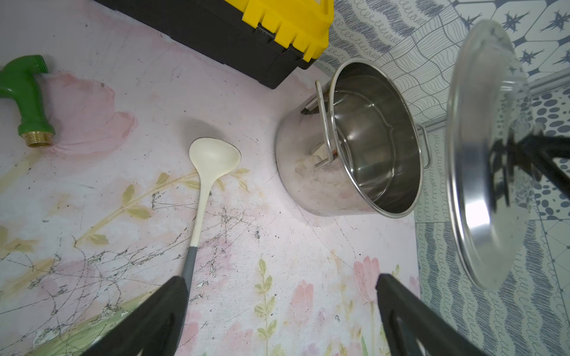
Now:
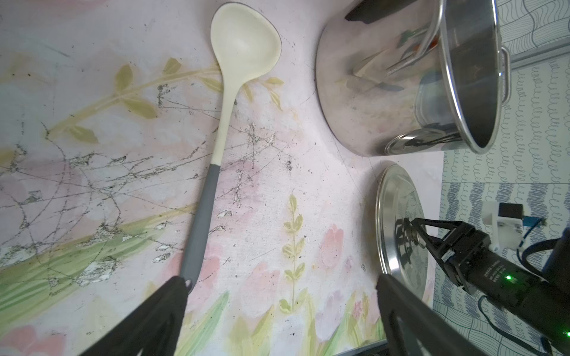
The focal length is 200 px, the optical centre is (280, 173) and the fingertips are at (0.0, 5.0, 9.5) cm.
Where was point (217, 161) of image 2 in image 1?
[195, 242]
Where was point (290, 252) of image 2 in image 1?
[262, 311]
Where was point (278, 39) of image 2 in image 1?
[237, 150]
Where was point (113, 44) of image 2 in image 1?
[122, 173]
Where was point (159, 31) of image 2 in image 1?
[154, 157]
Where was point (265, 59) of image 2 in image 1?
[232, 159]
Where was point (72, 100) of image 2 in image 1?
[93, 216]
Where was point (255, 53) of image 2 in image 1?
[224, 157]
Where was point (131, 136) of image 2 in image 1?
[131, 234]
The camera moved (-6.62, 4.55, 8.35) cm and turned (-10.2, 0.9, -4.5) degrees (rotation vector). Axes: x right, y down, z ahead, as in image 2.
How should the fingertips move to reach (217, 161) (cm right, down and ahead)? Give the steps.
Same point in image 1: (195, 242)
Lens distortion: small, but non-square pixels can throw off triangulation
Depth by eye: about 22.0 cm
Right of the camera = (x - centre x) * depth / focal length = (217 - 280) * 22.0 / 200 = -6.9 cm
Down from the camera = (y - centre y) * depth / focal length = (161 - 173) * 22.0 / 200 = -1.3 cm
Offset = (right, down, depth) - fingertips = (-6.9, -1.3, 22.0) - (0.0, 5.0, 9.5) = (-6.9, -6.3, 12.5) cm
Would the fingertips close on that exact spot? no
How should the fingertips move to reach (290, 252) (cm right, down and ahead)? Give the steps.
Same point in image 1: (262, 311)
Lens distortion: small
With the camera's turn undone = (262, 311) rotated by (10.2, -0.9, 4.5) degrees = (252, 262)
Disparity in x = 252 - 290 = -38 px
Pixels from centre = 252 - 280 = -28 px
Depth = (focal length * move right - pixels from centre * move ahead) / disparity = (200 * (-6.62) - (-28) * 8.35) / (-38) = (-1324 - (-233.8)) / (-38) = -1090.2 / (-38) = 28.7 cm
Right of the camera: about 1.4 cm
Down from the camera: about 10.7 cm
Offset = (right, down, depth) - fingertips = (1.4, 10.7, 28.7) - (0.0, 5.0, 9.5) = (1.4, 5.7, 19.2) cm
Would the fingertips close on that exact spot? no
